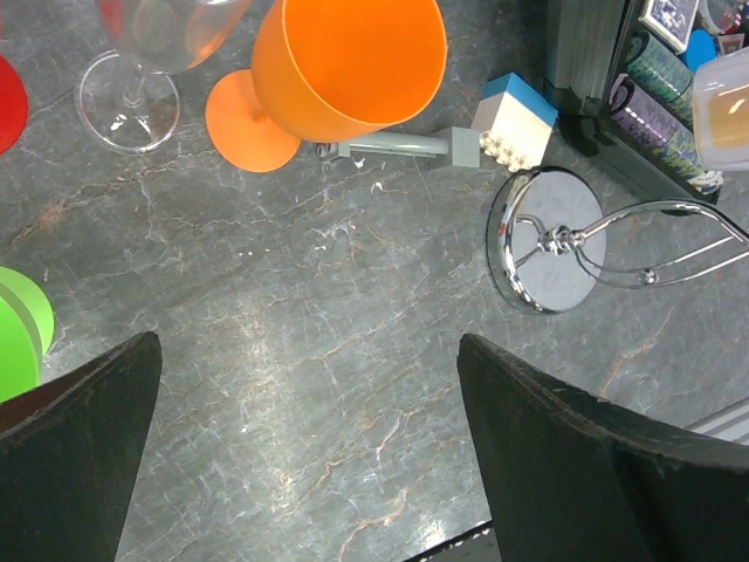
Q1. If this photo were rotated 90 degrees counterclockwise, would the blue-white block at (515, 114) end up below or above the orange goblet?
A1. above

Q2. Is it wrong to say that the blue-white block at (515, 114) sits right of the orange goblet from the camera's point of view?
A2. no

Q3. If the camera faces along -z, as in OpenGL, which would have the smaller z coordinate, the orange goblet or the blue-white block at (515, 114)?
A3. the blue-white block

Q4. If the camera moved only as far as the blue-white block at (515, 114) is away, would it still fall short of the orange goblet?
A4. no

